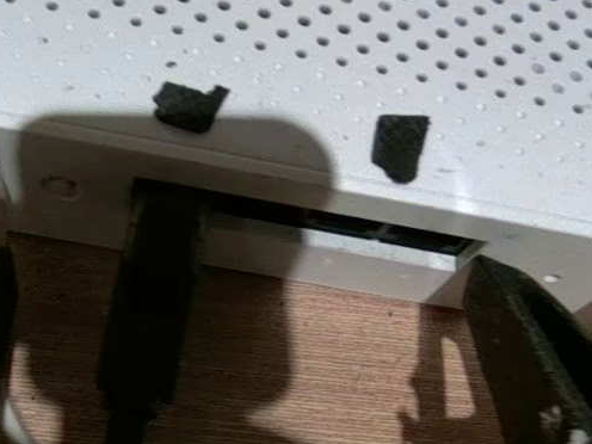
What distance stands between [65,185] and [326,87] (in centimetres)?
4.2

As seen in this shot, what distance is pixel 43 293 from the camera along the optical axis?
130mm

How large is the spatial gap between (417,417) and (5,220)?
0.257 feet

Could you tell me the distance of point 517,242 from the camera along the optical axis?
4.73 inches

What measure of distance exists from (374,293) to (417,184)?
1.43 inches

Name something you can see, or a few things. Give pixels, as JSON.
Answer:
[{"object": "ethernet cable", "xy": [150, 306]}]

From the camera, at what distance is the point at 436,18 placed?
4.95 inches

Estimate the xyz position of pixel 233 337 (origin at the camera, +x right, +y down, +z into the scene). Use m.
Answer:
(-0.011, 0.021, 0.136)

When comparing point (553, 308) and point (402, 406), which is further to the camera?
point (402, 406)

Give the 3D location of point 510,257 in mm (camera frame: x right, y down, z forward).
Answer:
(32, 6, 124)

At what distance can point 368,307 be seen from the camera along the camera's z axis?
145 millimetres

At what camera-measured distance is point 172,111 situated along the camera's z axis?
0.106m

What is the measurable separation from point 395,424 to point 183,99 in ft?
0.223

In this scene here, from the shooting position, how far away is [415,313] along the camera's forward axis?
147 millimetres

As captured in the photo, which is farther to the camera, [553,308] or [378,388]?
[378,388]

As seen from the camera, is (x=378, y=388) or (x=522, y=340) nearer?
(x=522, y=340)

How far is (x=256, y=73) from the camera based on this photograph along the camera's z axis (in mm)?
114

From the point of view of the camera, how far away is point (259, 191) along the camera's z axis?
11.3cm
